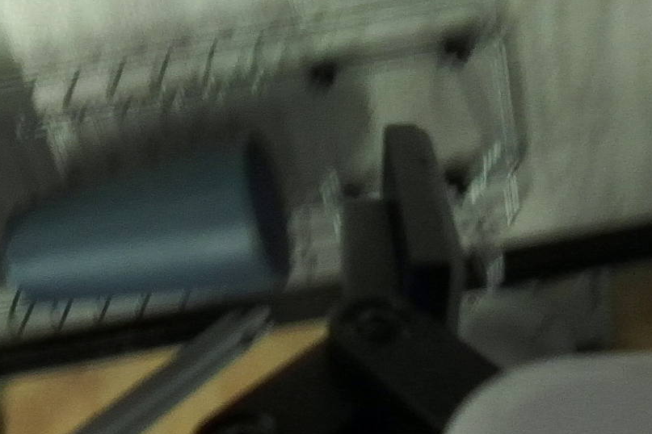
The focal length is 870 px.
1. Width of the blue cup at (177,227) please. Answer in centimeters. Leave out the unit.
7.1
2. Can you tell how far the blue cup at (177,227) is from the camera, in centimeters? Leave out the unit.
48.8
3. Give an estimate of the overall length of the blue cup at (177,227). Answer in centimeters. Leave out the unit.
17.1
